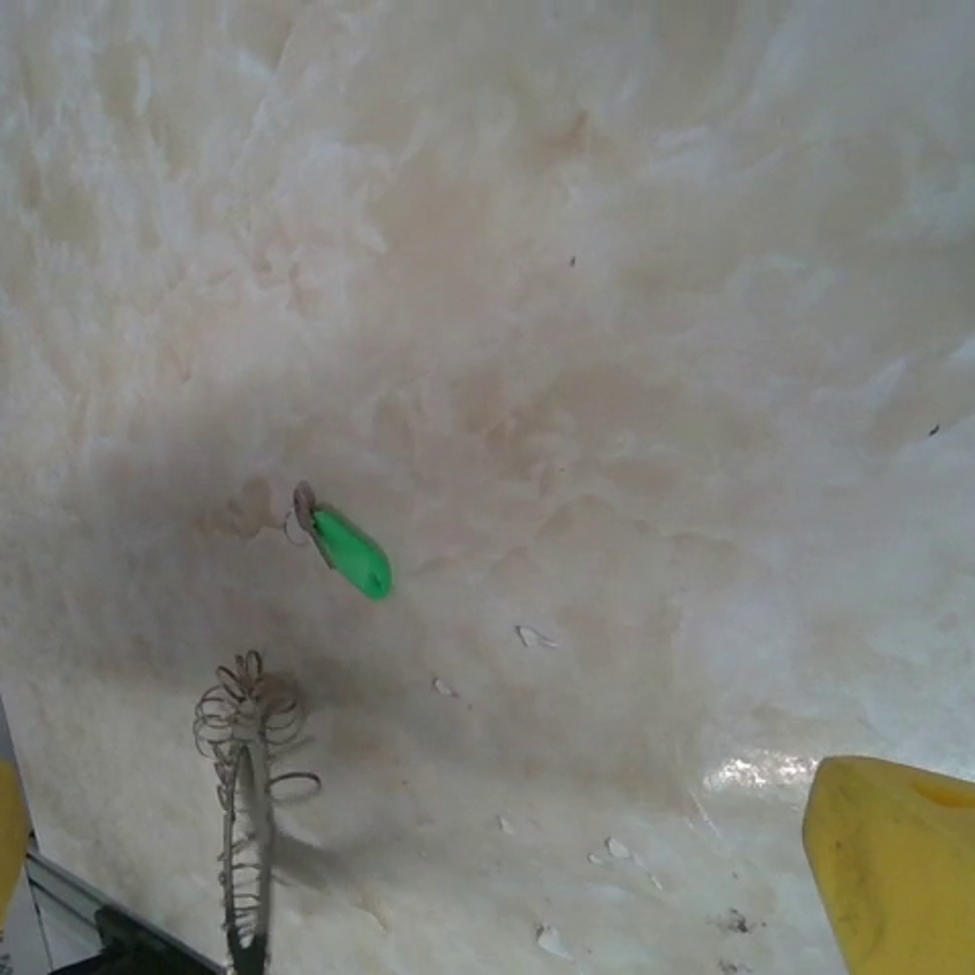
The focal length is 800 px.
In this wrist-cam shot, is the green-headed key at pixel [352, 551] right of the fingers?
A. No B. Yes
A
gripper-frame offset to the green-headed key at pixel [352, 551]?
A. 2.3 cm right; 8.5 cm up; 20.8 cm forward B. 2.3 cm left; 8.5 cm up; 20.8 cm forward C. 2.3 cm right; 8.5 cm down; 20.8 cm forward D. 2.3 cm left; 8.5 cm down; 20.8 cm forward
D
